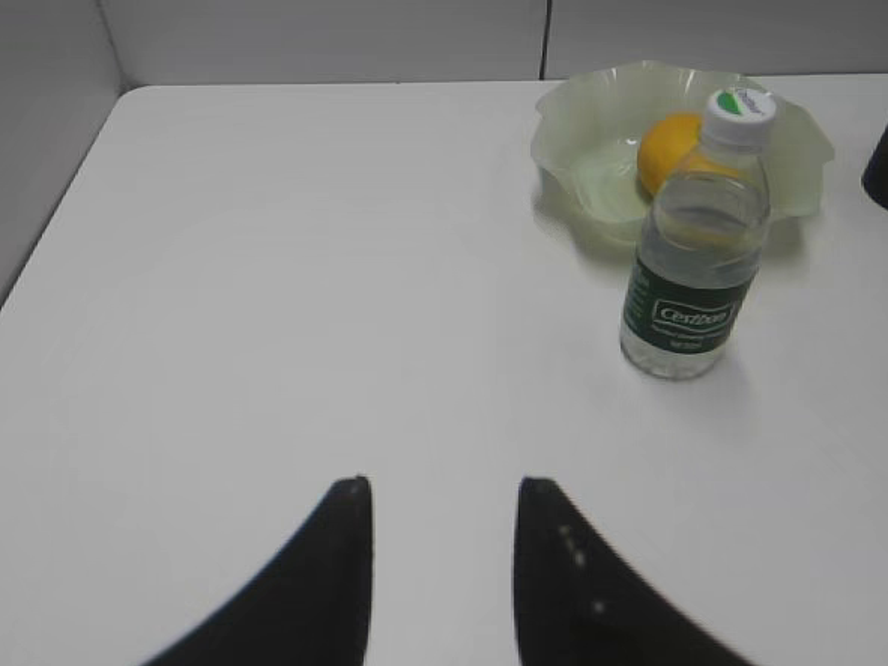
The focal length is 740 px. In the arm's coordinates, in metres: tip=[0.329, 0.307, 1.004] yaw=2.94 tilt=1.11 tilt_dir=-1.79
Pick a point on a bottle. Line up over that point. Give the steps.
Bottle: at (696, 256)
Where the gripper would land: below the picture
Offset right in the picture: about 0.139 m
Offset up in the picture: about 0.234 m
Picture right, in the arm's axes = (cos(yaw), sin(yaw)) = (cos(2.94), sin(2.94)) = (-0.980, 0.200)
Picture up, in the arm's axes = (-sin(yaw), cos(yaw)) = (-0.200, -0.980)
Move = offset right * picture right + offset up * picture up = 0.139 * (-0.980, 0.200) + 0.234 * (-0.200, -0.980) = (-0.183, -0.202) m
New position = tip + move = (0.329, 0.307) + (-0.183, -0.202) = (0.146, 0.105) m
Length of the move = sqrt((-0.183)^2 + (-0.202)^2) = 0.273 m
Lined up before the move (within 0.02 m)? 0.273 >= 0.02, so no
